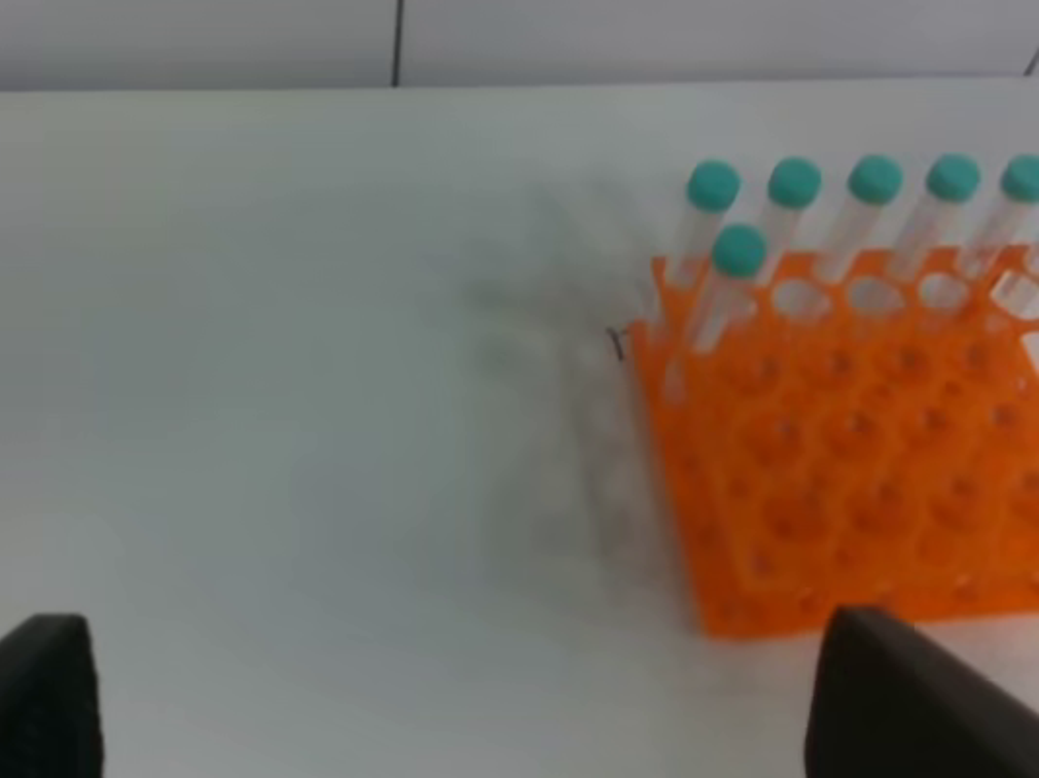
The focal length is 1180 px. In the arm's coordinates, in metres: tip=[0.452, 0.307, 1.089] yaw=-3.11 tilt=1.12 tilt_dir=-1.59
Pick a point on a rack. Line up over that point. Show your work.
Rack: pixel (845, 479)
Where the gripper would land: below the image
Error right in the image ≈ 0.197 m
Error up in the image ≈ 0.240 m
Image right, in the arm's axes = (cos(yaw), sin(yaw)) = (cos(-3.11), sin(-3.11)) = (-1.000, -0.032)
Image up, in the arm's axes = (-sin(yaw), cos(yaw)) = (0.032, -1.000)
Move = error right · image right + error up · image up = 0.197 · (-1.000, -0.032) + 0.240 · (0.032, -1.000) = (-0.189, -0.246) m
Goal = tip + move = (0.452, 0.307) + (-0.189, -0.246) = (0.263, 0.061) m
Distance to move = √((-0.189)² + (-0.246)²) = 0.310 m
Lined up already (within 0.02 m)? 0.310 ≥ 0.02, so no
